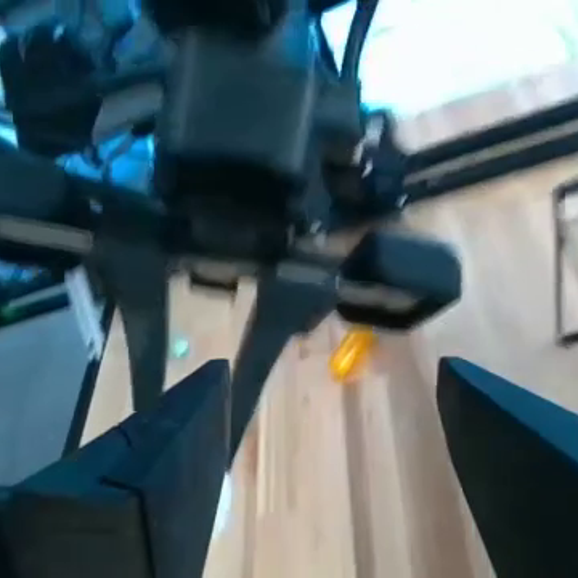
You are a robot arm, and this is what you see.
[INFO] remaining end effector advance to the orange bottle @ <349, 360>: 361 millimeters
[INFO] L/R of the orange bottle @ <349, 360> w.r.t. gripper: Right
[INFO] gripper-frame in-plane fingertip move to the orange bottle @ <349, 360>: Right 45 millimeters and down 190 millimeters
